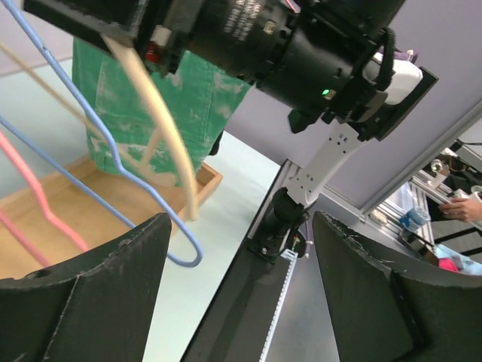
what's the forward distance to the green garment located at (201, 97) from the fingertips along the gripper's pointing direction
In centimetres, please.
About 27.4 cm.
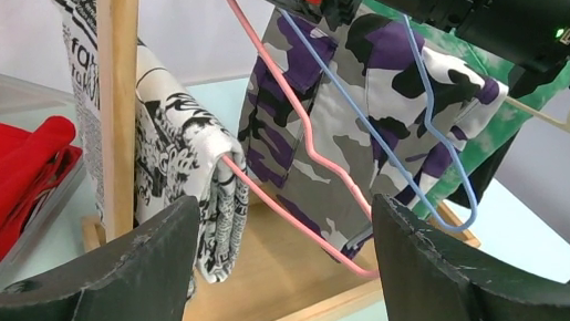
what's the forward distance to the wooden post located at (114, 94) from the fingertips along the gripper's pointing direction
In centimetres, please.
About 14.3 cm.
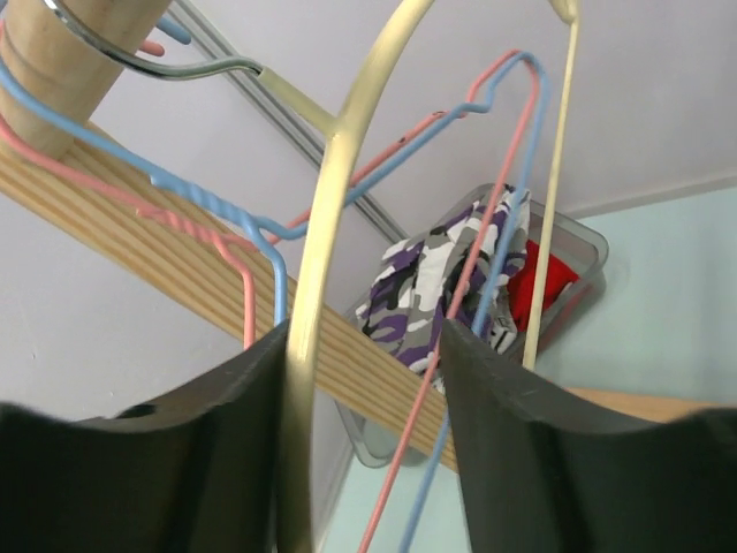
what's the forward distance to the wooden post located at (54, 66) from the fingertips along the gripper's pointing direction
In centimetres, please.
About 3.5 cm.
